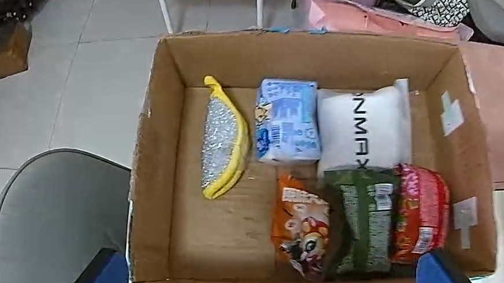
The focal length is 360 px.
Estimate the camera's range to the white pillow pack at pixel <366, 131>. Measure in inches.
14.2in
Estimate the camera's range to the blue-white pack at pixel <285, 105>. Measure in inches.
15.3in
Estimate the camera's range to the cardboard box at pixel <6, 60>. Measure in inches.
48.8in
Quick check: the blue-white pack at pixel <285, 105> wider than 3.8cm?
Yes
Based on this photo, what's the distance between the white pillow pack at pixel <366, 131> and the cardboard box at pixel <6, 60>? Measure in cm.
160.2cm
